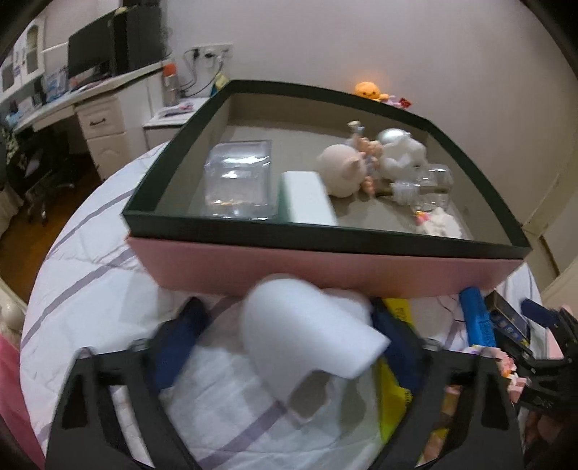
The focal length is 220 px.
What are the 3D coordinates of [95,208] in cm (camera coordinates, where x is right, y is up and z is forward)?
(-16.0, 2.5, 13.9)

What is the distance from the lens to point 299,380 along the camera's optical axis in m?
0.066

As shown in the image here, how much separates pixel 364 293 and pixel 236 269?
0.222 ft

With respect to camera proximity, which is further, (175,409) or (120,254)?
(120,254)

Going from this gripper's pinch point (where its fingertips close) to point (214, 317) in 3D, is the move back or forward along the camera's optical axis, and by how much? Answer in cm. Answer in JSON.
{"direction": "back", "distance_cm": 2.6}

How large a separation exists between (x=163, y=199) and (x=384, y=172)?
0.567 ft

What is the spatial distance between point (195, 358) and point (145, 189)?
8.2 cm

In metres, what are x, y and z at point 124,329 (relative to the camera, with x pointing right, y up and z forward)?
(-0.086, -0.049, 0.090)

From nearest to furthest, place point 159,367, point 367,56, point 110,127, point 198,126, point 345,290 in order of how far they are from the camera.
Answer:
point 159,367
point 345,290
point 198,126
point 110,127
point 367,56

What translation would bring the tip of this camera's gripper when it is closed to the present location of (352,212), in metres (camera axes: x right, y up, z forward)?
(0.053, 0.054, 0.033)

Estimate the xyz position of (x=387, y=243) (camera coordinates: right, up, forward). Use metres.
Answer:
(0.041, -0.002, 0.082)

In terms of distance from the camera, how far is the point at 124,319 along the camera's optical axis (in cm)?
9.3

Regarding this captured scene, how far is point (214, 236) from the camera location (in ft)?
0.258

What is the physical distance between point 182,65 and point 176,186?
131.8 centimetres

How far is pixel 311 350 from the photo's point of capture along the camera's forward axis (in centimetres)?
6.3

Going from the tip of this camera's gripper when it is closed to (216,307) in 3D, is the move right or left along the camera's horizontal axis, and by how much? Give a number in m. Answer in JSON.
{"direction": "left", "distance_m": 0.035}

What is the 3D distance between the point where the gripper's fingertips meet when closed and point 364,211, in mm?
92

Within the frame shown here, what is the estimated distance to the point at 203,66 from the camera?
90.7 cm

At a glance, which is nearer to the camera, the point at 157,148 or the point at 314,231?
the point at 314,231

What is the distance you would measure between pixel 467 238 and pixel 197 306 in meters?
0.238

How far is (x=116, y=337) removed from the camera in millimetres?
85

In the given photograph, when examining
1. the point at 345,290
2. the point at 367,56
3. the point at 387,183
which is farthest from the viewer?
the point at 367,56

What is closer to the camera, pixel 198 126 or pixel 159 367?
pixel 159 367

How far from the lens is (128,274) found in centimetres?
11.0

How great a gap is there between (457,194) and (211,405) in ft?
0.948

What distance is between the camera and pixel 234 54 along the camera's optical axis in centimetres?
87.6

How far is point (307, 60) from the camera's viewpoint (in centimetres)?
90.3
